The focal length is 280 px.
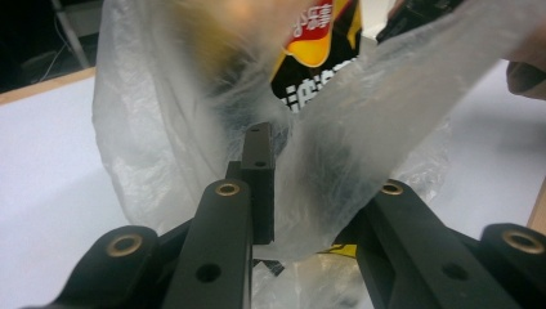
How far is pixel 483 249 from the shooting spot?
6.3cm

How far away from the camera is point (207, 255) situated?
56mm

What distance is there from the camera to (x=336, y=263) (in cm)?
21.7

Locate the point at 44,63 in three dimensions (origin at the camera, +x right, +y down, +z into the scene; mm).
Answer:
(-1357, -541, 1645)

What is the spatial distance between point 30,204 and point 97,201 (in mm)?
57

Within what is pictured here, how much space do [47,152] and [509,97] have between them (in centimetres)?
60.3

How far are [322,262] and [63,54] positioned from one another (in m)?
2.038

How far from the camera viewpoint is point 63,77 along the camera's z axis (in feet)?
1.396

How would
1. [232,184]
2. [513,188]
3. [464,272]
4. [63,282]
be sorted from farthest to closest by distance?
1. [513,188]
2. [63,282]
3. [232,184]
4. [464,272]

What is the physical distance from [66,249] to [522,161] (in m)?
0.458

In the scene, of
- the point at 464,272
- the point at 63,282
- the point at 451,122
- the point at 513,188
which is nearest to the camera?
the point at 464,272

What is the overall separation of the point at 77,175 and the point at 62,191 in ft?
0.065

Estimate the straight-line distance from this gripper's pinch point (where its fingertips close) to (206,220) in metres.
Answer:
0.051

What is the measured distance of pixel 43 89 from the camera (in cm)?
38.4

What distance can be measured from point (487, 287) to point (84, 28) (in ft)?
6.146

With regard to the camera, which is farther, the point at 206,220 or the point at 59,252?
the point at 59,252

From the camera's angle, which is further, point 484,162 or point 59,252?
point 484,162

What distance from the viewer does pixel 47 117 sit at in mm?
331

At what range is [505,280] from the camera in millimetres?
57

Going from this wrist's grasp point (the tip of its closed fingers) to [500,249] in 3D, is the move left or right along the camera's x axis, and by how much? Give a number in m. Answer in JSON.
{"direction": "right", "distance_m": 0.043}

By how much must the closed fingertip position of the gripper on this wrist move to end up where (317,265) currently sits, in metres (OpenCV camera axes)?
(0.030, 0.090, 0.108)

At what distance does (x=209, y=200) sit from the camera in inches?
2.91

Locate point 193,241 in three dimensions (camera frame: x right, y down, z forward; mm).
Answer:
(-17, 19, 60)

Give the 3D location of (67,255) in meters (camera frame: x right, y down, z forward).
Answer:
(-0.158, 0.078, 0.214)

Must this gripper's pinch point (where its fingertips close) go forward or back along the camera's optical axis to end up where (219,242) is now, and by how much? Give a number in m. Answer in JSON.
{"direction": "back", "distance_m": 0.048}

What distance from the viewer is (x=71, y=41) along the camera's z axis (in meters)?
1.402

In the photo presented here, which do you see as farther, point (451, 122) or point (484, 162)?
point (451, 122)
